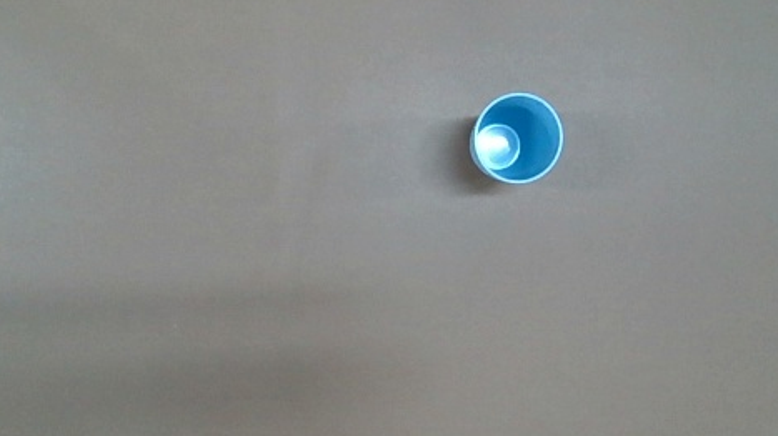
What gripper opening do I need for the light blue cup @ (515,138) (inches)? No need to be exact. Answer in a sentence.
The light blue cup @ (515,138) measures 4 in across.

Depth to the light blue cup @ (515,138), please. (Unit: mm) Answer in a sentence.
Measured from the camera, the light blue cup @ (515,138) is 662 mm away.

